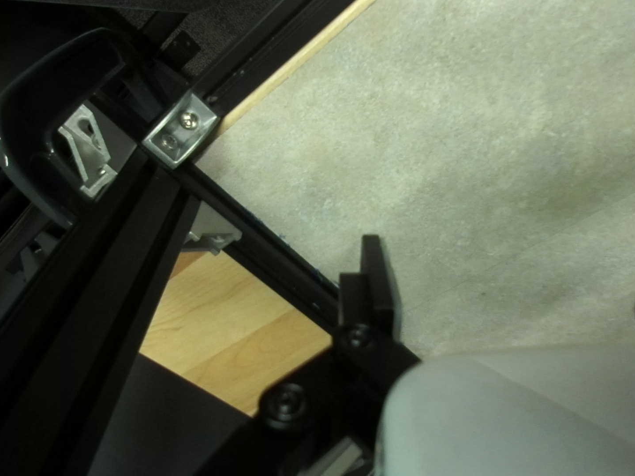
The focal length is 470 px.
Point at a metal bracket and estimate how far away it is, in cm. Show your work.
Location: (184, 128)
Edge pixels: (158, 156), (206, 104)
Apparent size = √((206 - 158)² + (156 - 104)²) = 71 px
Physical size ≈ 3.4 cm
Distance from the camera = focal length × physical size / apparent size = 470 × 3.4 / 71 = 22.5 cm
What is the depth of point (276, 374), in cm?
36.6
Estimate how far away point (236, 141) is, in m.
0.241
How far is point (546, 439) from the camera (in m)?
0.066
